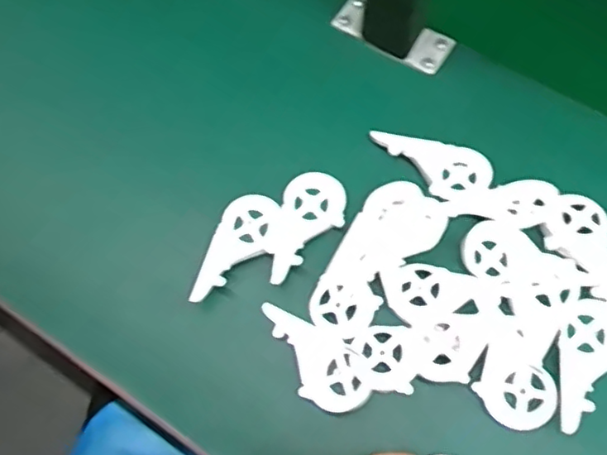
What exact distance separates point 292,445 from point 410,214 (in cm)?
18.2

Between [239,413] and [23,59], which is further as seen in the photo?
[23,59]

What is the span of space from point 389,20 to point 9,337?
1024 mm

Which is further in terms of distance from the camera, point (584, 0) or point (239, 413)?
point (584, 0)

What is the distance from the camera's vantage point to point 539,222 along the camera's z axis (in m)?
0.434

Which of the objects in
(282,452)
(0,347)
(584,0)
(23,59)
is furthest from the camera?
(0,347)

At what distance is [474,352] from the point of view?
409 mm

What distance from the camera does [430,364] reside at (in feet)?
1.344

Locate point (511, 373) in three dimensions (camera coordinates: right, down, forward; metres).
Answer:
(0.141, 0.099, 0.405)

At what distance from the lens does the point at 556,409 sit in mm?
391

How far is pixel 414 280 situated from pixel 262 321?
11.4 centimetres

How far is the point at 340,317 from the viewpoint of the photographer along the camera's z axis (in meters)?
0.421

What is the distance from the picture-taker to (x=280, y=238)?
45.1 centimetres

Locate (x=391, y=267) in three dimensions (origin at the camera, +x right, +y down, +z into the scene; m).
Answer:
(0.063, 0.029, 0.429)

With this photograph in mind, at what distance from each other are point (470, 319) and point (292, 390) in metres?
0.134

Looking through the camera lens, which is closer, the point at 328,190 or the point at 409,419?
the point at 409,419

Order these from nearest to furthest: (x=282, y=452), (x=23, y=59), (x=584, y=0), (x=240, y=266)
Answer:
(x=282, y=452)
(x=240, y=266)
(x=584, y=0)
(x=23, y=59)

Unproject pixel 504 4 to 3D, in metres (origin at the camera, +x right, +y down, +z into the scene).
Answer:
(0.183, -0.202, 0.540)

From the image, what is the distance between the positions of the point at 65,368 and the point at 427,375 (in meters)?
1.048

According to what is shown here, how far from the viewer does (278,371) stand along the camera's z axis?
0.414 metres

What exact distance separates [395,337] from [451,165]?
14.8 cm

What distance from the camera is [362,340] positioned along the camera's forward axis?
0.415 m

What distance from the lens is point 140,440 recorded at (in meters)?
0.579
